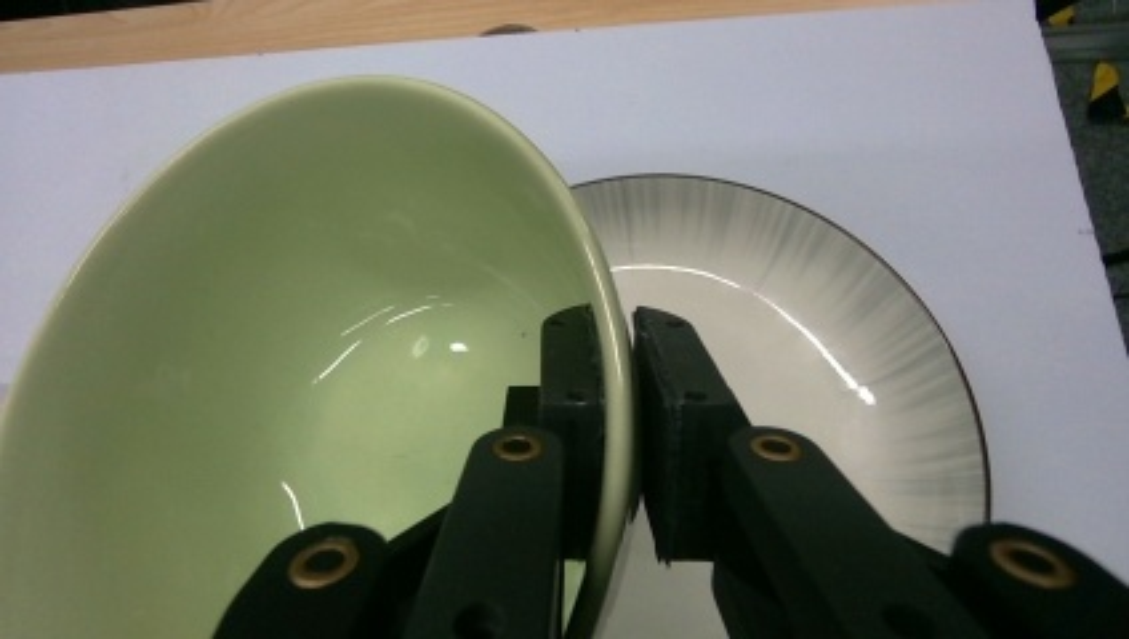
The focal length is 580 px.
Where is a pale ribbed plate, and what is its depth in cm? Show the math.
Location: (824, 339)
Opposite edges: (631, 177), (985, 488)
Span in the image = √((985 - 631)² + (488 - 177)²) = 471 px
Real span ≈ 13.6 cm
Depth = focal length · real span / span in the image = 580 · 13.6 / 471 = 16.7 cm
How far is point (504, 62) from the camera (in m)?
0.294
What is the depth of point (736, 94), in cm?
25.2
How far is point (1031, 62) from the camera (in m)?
0.227
